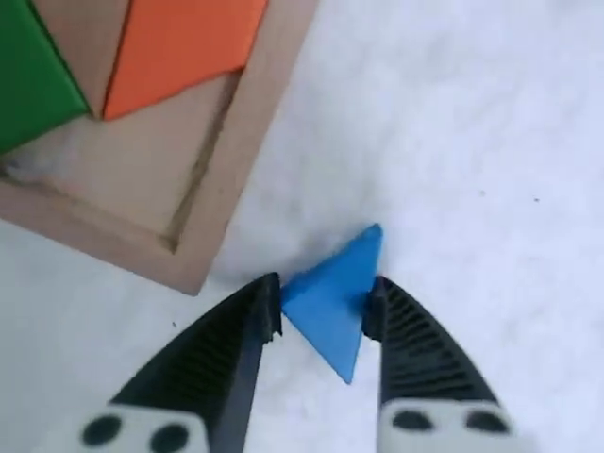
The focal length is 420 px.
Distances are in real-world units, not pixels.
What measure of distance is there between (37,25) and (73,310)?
0.258 feet

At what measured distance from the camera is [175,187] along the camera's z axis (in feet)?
0.361

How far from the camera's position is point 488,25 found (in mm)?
96

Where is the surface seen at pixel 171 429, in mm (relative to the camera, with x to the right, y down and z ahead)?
(-24, 35, 73)

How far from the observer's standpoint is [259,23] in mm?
89

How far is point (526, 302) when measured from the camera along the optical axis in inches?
4.84

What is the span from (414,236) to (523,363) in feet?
0.183

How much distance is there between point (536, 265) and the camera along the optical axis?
11.9 centimetres

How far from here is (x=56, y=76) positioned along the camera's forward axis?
0.305ft

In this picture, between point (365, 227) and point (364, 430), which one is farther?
point (364, 430)

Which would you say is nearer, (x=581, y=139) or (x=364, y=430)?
(x=581, y=139)

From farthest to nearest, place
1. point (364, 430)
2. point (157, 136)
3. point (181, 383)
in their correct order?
point (364, 430) > point (157, 136) > point (181, 383)

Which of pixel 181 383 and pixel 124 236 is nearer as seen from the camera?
pixel 181 383

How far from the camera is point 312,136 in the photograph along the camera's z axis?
0.107m

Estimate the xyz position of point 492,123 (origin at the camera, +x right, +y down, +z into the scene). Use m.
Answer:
(0.044, -0.025, 0.104)

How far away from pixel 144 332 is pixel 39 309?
1.25 inches

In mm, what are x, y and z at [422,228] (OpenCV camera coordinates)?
(30, 1, 115)

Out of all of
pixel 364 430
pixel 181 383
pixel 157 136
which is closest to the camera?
pixel 181 383

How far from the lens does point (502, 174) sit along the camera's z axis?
0.109 meters

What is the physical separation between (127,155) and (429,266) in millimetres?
85

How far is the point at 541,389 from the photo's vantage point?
5.30 inches

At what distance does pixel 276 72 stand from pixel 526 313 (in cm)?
9.7

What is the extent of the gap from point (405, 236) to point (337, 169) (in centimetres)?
2.7
